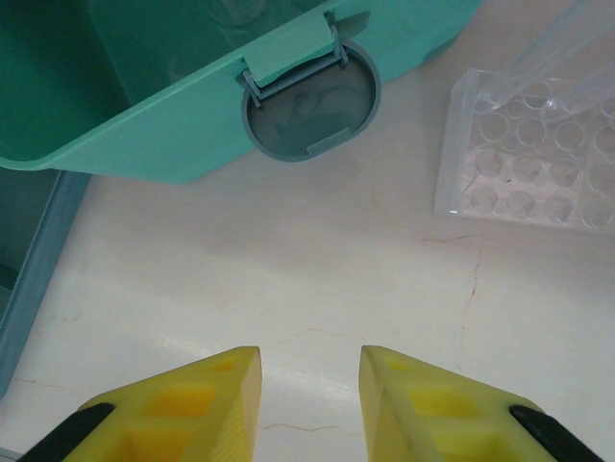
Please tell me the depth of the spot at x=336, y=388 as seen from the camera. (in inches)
Approximately 9.5 in
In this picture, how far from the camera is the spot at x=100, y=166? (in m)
Approximately 0.145 m
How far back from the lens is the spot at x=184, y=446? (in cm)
Approximately 5.8 cm
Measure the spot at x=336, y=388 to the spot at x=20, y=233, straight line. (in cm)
Approximately 23.8 cm
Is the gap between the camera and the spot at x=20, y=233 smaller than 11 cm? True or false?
False
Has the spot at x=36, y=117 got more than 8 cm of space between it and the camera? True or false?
True
